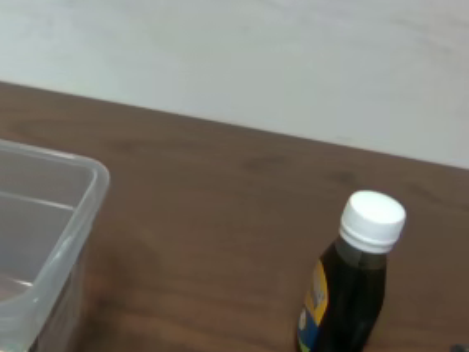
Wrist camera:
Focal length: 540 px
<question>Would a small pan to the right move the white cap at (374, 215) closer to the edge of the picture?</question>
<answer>no</answer>
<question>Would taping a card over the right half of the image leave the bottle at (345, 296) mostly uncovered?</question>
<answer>no</answer>
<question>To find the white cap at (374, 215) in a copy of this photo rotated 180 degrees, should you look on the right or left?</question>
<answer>left</answer>
